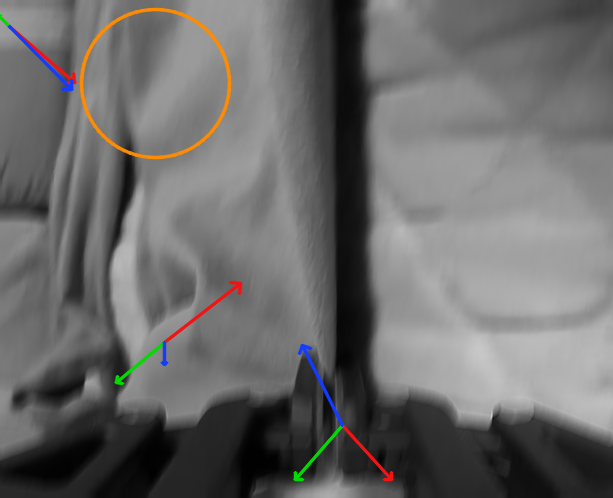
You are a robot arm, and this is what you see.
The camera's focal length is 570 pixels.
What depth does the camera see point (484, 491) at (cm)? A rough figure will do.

The camera depth at point (484, 491) is 7cm.

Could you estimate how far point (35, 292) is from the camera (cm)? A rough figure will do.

The camera depth at point (35, 292) is 53cm.

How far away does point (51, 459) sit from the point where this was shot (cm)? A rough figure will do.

The picture puts point (51, 459) at a depth of 8cm.

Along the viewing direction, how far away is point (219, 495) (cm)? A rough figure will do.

The range from the camera to point (219, 495) is 7cm.

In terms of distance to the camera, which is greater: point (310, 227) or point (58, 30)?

Looking at point (310, 227) and point (58, 30), the one further back is point (58, 30).

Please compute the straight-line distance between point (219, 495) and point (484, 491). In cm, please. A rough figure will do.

The 3D distance between point (219, 495) and point (484, 491) comes to 4cm.

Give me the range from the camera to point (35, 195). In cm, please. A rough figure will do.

Seen from the camera, point (35, 195) lies at a depth of 54cm.

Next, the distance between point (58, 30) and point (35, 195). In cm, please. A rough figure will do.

The distance of point (58, 30) from point (35, 195) is about 17cm.

